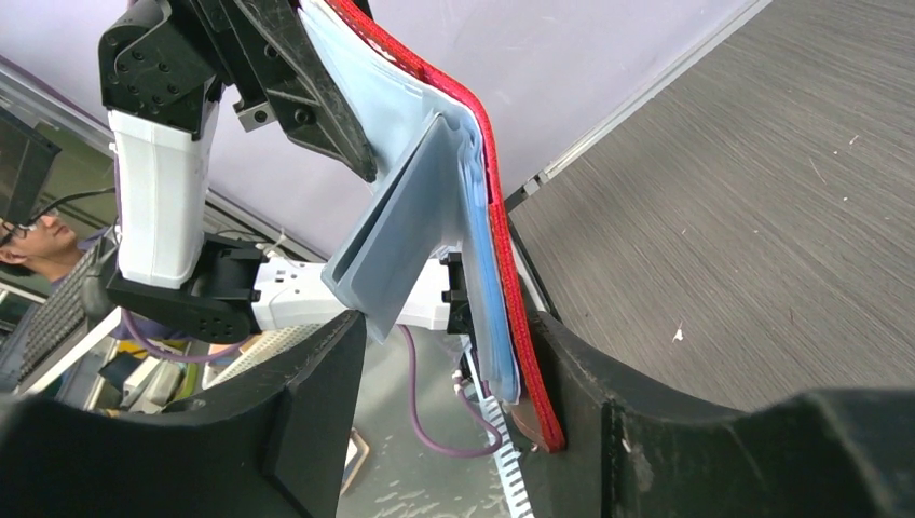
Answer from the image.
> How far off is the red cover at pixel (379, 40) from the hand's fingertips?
About 9.4 centimeters.
